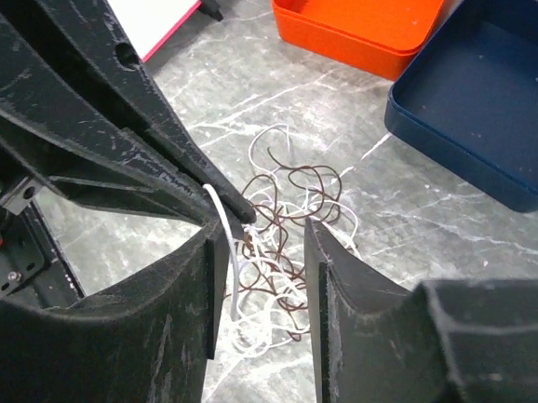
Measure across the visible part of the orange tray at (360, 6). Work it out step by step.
Physical size: about 18.5 cm
Edges: (275, 18), (442, 18)
Apparent size = 442 - 275 = 167 px
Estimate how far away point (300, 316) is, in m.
0.403
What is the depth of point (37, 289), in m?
0.456
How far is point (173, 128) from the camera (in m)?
0.147
